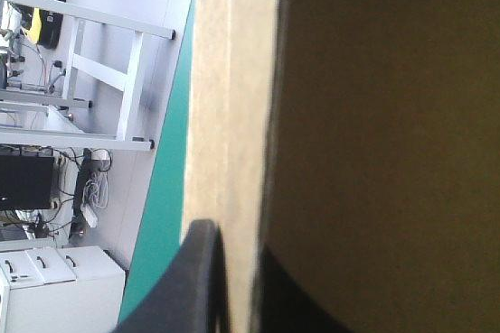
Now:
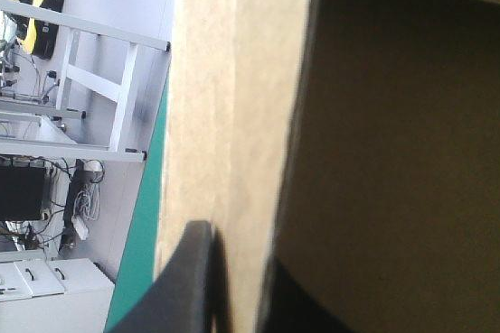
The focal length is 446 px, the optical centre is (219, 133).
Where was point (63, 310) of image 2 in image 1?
[75, 297]
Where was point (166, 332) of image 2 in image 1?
on the gripper
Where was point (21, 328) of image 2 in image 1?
[34, 315]
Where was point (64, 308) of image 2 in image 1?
[76, 294]
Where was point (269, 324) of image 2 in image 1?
on the gripper
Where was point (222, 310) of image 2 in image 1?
on the gripper
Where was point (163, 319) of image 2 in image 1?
on the gripper
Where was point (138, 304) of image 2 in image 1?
on the gripper
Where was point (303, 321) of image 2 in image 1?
on the gripper
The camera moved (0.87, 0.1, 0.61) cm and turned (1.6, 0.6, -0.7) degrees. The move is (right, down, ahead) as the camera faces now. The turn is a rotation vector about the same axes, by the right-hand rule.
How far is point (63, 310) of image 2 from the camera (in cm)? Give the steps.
Match in image 1: (75, 297)
Lens distortion: small
Corrected for the turn = (75, 297) rotated by (-1.6, -0.6, 0.7) degrees = (66, 310)
Disparity in x = 66 - 63 = 3 px, too small to triangulate
Depth ~ 183.4 cm
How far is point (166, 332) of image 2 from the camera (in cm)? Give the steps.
Match in image 1: it moves with the camera, so can't triangulate
Depth ~ 6.9 cm
